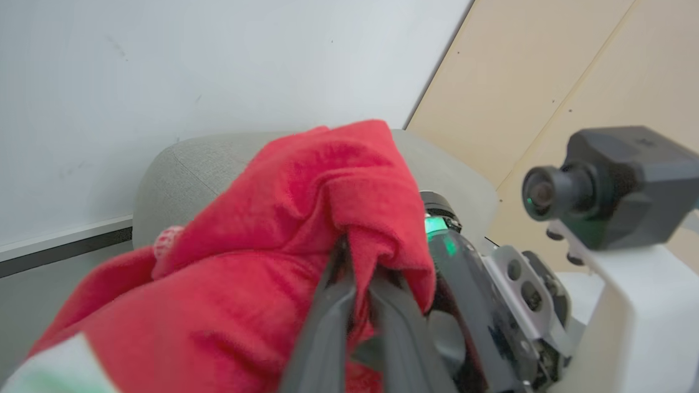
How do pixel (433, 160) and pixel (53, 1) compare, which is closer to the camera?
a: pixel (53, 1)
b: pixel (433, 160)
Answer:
a
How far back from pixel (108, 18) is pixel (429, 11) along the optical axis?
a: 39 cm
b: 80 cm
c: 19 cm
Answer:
b
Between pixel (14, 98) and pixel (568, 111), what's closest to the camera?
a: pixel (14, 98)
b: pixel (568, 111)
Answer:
a
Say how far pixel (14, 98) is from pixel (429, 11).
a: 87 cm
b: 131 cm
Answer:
b
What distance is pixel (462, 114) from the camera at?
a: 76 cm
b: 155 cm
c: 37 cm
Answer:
b
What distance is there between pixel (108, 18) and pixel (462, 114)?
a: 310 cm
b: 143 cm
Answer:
b
